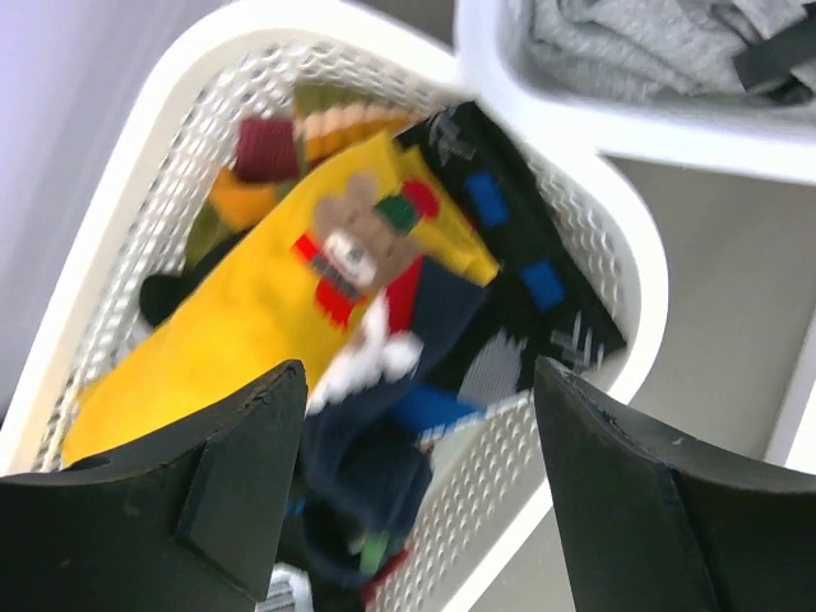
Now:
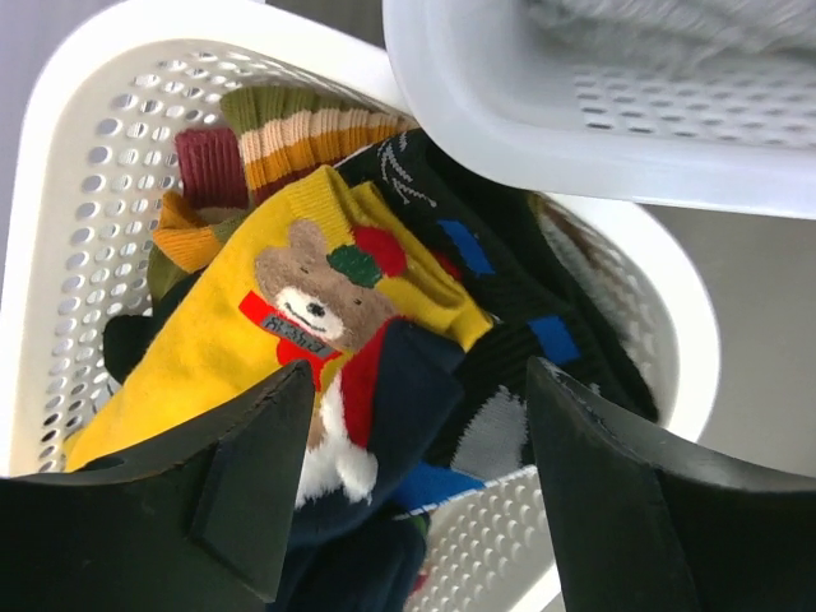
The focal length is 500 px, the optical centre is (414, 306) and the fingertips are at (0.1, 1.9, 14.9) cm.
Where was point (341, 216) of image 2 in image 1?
[392, 171]
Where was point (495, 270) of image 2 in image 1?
[507, 219]
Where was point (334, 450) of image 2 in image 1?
[374, 354]
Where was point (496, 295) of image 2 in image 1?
[504, 243]
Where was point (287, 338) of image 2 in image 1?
[327, 279]
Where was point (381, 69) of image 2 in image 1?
[442, 59]
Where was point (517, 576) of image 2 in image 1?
[510, 500]
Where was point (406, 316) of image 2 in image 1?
[432, 257]
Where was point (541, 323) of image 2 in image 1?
[535, 273]
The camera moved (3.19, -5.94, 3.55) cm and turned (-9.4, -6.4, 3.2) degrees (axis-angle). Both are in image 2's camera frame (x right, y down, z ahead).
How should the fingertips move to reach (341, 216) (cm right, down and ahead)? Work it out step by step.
Match in image 1: (392, 171)
Lens distortion: small
With the camera's turn undone = (392, 171) rotated by (9.4, 6.4, -3.2) degrees = (438, 78)
Shift in y = 78 - 216 = -138 px
Pixels from centre = 78 - 306 = -228 px
Depth = (focal length × move down - pixels from centre × move ahead) / shift = (500 × (-5.94) - (-228) × 3.55) / (-138) = (-2970 - (-809.4)) / (-138) = -2160.6 / (-138) = 15.7 cm
Right of the camera = (x - centre x) × depth / focal length = (341 - 414) × 15.7 / 500 = -2.3 cm
Down from the camera = (y - centre y) × depth / focal length = (216 - 306) × 15.7 / 500 = -2.8 cm
Offset = (right, down, depth) - fingertips = (-2.3, -2.8, 15.7) - (0.1, 1.9, 14.9) = (-2.4, -4.7, 0.8) cm
Would closing now pinch that exact spot? no
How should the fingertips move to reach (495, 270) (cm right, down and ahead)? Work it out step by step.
Match in image 1: (507, 219)
Lens distortion: small
With the camera's turn undone = (507, 219) rotated by (9.4, 6.4, -3.2) degrees = (564, 120)
Shift in y = 120 - 270 = -150 px
Pixels from centre = 120 - 306 = -186 px
Depth = (focal length × move down - pixels from centre × move ahead) / shift = (500 × (-5.94) - (-186) × 3.55) / (-150) = (-2970 - (-660.3)) / (-150) = -2309.7 / (-150) = 15.4 cm
Right of the camera = (x - centre x) × depth / focal length = (495 - 414) × 15.4 / 500 = 2.5 cm
Down from the camera = (y - centre y) × depth / focal length = (270 - 306) × 15.4 / 500 = -1.1 cm
Offset = (right, down, depth) - fingertips = (2.5, -1.1, 15.4) - (0.1, 1.9, 14.9) = (2.4, -3.0, 0.5) cm
Would closing now pinch that exact spot? no
